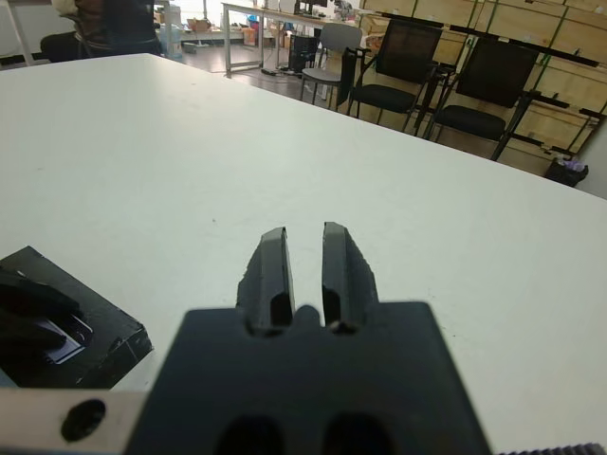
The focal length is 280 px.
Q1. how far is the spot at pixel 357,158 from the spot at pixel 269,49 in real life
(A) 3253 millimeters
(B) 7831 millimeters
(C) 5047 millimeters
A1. (C)

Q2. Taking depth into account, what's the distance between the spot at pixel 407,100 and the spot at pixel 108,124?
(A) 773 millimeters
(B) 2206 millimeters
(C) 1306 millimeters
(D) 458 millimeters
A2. (B)

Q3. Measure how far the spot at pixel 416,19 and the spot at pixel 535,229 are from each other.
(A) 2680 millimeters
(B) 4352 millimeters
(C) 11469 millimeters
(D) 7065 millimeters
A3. (A)

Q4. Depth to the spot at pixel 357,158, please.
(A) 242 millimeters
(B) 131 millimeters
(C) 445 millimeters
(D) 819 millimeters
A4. (C)

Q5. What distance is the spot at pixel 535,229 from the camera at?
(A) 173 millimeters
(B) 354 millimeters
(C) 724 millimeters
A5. (B)

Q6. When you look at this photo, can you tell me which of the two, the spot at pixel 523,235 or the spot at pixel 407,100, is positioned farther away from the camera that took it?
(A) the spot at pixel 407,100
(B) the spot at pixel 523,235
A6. (A)

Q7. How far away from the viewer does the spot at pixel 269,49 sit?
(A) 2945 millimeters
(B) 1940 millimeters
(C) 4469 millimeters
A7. (C)

